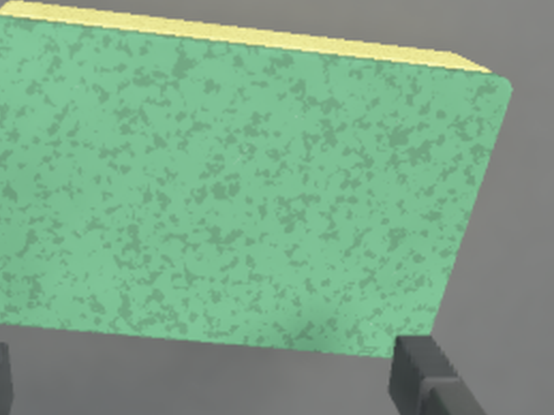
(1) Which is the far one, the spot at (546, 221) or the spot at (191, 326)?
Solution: The spot at (546, 221)
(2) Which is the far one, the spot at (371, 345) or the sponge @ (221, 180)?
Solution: The spot at (371, 345)
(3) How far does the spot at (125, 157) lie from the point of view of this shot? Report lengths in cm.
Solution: 14.5 cm
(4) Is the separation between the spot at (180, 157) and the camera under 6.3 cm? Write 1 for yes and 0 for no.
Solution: 0
